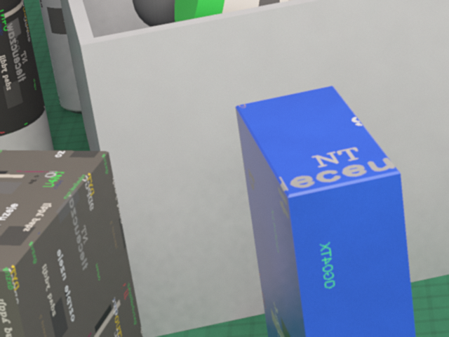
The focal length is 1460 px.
Work out how far the point at (297,22) is from the camera's viewpoint. [mm]
Answer:
722mm
What distance is the point at (204,173) from the camera at? [mm]
Answer:
747mm
Give me the depth of the point at (94,29). [mm]
Answer:
1012mm
What depth would a depth sensor at the camera report for the point at (227,293)? [mm]
Answer:
778mm
Looking at this photo, what's the depth of the point at (353,294)? [mm]
Answer:
549mm
From this vantage point, how far off is the point at (13,120)? [mm]
Answer:
954mm
Please report the distance between the lens and the point at (433,53). [mm]
Answer:
742mm
